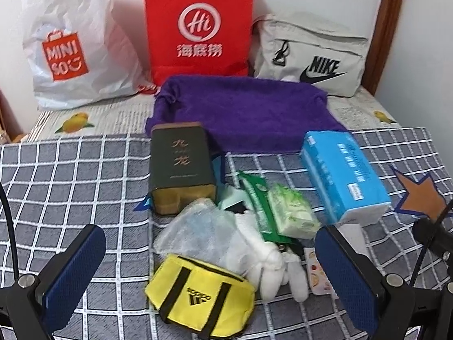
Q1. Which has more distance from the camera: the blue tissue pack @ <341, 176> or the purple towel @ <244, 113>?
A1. It would be the purple towel.

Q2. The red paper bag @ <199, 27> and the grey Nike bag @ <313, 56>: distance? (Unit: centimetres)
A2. That's roughly 27.6 cm.

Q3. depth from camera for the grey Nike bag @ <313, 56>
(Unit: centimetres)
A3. The depth is 53.1 cm.

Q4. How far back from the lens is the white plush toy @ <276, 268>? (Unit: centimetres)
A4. It's about 24.3 cm away.

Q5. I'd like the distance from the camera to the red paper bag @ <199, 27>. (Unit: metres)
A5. 0.481 m.

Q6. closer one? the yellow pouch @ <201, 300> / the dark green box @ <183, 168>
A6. It's the yellow pouch.

